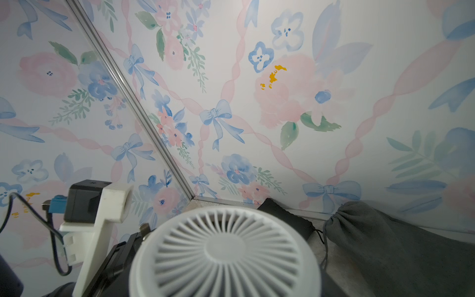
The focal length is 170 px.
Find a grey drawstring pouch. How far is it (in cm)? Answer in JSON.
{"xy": [409, 262], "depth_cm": 29.7}
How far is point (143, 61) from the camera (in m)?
0.632
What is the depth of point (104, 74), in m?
0.730
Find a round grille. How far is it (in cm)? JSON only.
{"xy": [220, 251], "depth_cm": 6.8}
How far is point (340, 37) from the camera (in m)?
0.290
